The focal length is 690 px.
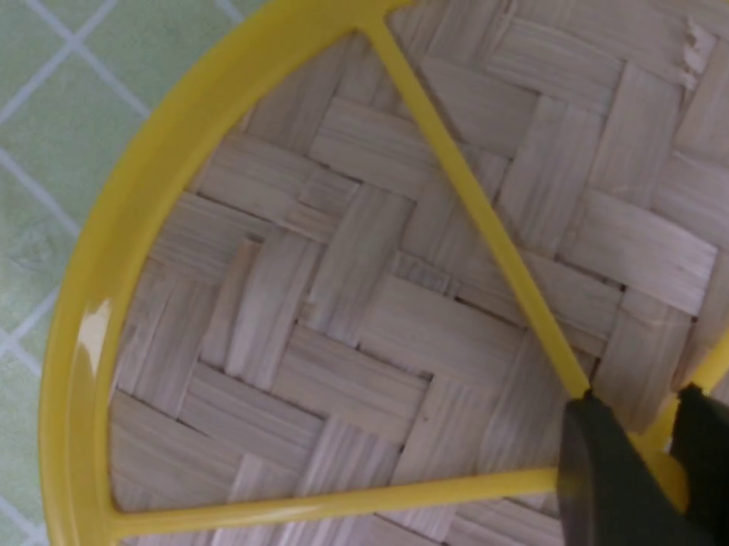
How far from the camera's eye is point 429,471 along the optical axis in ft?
0.438

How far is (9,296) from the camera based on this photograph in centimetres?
22.4

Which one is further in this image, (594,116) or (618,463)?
(594,116)

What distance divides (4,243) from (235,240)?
0.408 feet

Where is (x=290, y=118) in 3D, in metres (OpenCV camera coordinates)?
(-0.015, -0.031, 0.138)

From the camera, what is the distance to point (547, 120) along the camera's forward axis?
0.137 meters

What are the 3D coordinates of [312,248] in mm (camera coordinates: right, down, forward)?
(-10, -5, 135)

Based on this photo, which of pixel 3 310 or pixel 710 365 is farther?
pixel 3 310

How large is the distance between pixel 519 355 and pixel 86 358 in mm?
85

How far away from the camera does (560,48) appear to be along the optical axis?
0.138 metres

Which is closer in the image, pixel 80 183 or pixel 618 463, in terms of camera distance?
pixel 618 463

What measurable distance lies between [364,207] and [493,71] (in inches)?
1.47

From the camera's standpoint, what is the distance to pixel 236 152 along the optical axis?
0.453 feet

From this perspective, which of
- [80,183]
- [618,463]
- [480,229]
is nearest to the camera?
[618,463]

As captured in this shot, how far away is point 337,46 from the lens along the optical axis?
139mm

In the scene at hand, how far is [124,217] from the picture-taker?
137 millimetres

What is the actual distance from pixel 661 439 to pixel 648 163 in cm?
5.4

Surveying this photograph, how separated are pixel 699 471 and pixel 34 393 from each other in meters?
0.202

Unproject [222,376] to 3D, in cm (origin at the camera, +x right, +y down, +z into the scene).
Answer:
(-2.8, 2.0, 13.5)

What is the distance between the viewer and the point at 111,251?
13.7cm

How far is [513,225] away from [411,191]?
2.1 cm

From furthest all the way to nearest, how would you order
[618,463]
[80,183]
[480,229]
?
[80,183]
[480,229]
[618,463]

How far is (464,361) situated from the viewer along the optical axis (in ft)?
0.438
